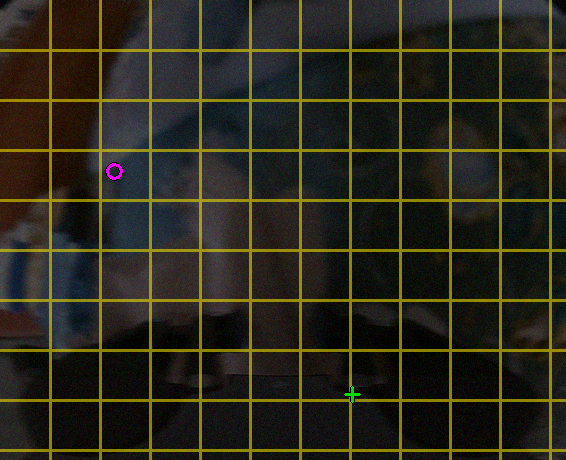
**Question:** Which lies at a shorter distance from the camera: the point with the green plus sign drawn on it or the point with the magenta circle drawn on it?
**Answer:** point with the green plus sign drawn on it

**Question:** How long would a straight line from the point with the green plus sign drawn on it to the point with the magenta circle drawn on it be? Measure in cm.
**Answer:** 76.3

